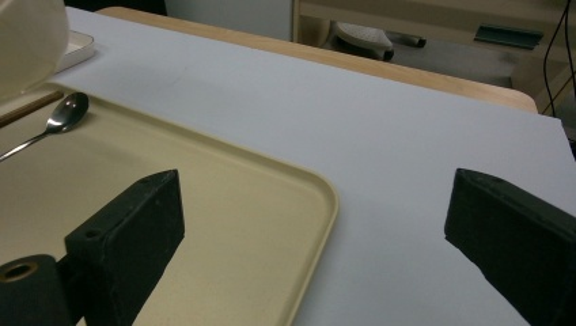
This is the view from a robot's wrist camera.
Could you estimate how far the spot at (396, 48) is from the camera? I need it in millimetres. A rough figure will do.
1879 mm.
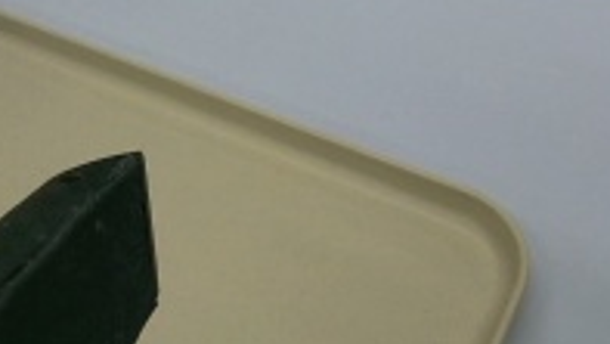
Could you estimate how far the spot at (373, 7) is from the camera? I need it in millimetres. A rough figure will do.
357 mm.
